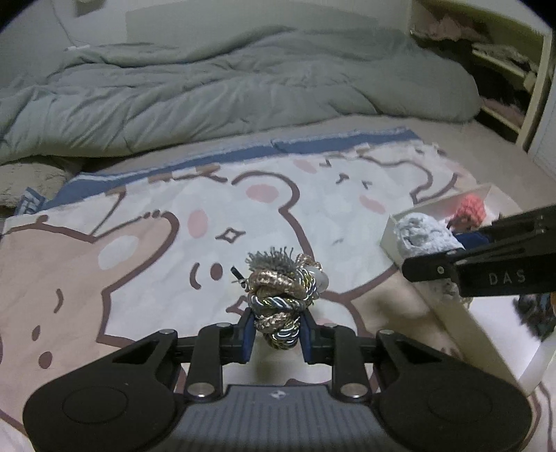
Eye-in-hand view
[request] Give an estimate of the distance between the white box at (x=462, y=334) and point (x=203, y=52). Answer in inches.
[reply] 37.5 inches
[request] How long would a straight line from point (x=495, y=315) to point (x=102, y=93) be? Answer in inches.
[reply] 32.3 inches
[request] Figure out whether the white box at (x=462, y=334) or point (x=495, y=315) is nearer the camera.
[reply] the white box at (x=462, y=334)
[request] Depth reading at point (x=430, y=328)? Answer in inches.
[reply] 9.4 inches
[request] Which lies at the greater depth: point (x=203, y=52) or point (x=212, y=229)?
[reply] point (x=203, y=52)
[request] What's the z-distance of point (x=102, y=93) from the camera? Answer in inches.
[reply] 15.4 inches
